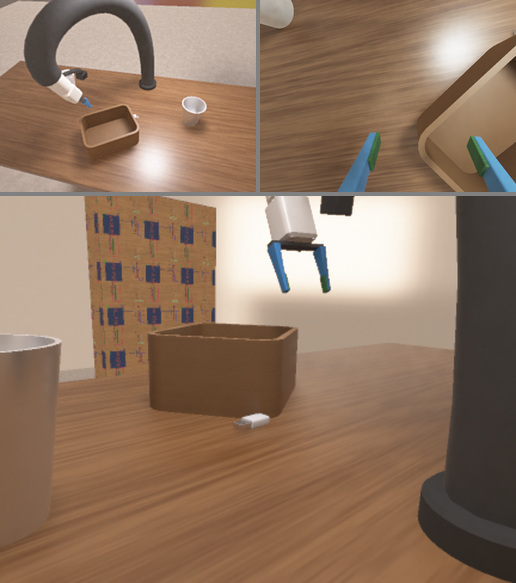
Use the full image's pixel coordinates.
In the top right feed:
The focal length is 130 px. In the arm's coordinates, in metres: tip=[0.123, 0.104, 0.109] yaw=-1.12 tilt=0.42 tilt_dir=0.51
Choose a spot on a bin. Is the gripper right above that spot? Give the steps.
Bin: at (498, 119)
Going straight down, the gripper lands at: (418, 108)
Offset right in the image ≈ 0.128 m
Offset up in the image ≈ -0.012 m
Image right, in the arm's axes = (cos(yaw), sin(yaw)) = (cos(-1.12), sin(-1.12)) = (0.436, -0.900)
Image up, in the arm's axes = (-sin(yaw), cos(yaw)) = (0.900, 0.436)
Move = offset right × image right + offset up × image up = 0.128 × (0.436, -0.900) + (-0.012) × (0.900, 0.436) = (0.045, -0.120) m
Goal = tip + move = (0.123, 0.104) + (0.045, -0.120) = (0.168, -0.016) m
Distance to move = √(0.045² + (-0.120)²) = 0.128 m
Lined up (within 0.02 m)? 0.128 ≥ 0.02, so no
